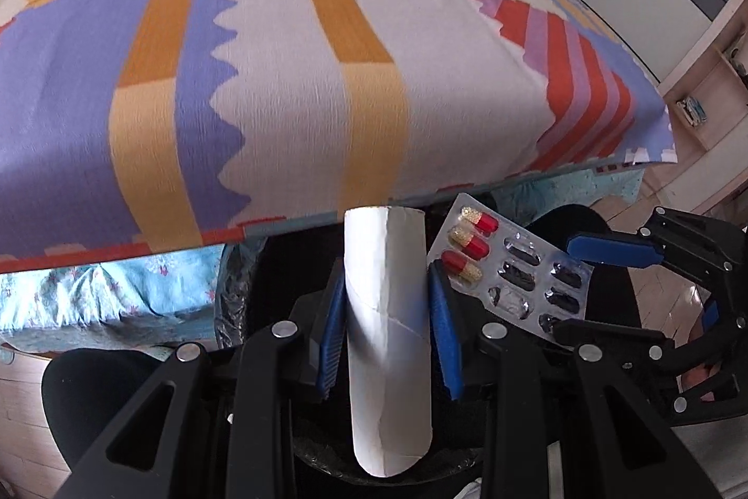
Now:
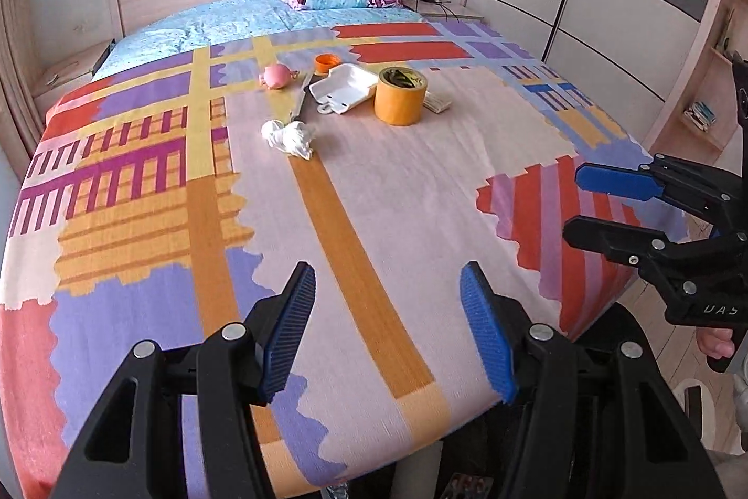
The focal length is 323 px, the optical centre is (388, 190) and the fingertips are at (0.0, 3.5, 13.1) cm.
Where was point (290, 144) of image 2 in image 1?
out of view
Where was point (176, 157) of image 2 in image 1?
out of view
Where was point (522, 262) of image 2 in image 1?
[505, 35]
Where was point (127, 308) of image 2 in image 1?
[81, 2]
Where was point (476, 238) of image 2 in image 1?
[457, 5]
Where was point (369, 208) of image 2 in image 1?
out of view
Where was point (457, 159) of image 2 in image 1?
out of view
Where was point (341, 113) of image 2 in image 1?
out of view
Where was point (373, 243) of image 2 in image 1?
out of view
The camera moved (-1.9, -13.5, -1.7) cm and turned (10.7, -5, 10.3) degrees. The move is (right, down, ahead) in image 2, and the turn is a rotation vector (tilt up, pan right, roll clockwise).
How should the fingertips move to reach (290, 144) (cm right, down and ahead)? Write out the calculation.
Match in image 1: out of view, so can't triangulate
Depth by eye ≈ 24.5 cm
Right of the camera ≈ -7.7 cm
Down from the camera ≈ -3.7 cm
From the fingertips = (right, down, depth) - fingertips = (-7.7, -3.7, 24.5) - (0.0, 3.5, 13.1) = (-7.7, -7.2, 11.4) cm
Between the fingers? no
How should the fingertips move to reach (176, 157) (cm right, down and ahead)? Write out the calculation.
Match in image 1: out of view, so can't triangulate
Depth by eye ≈ 23.7 cm
Right of the camera ≈ -18.5 cm
Down from the camera ≈ -2.9 cm
From the fingertips = (right, down, depth) - fingertips = (-18.5, -2.9, 23.7) - (0.0, 3.5, 13.1) = (-18.5, -6.4, 10.6) cm
Between the fingers? no
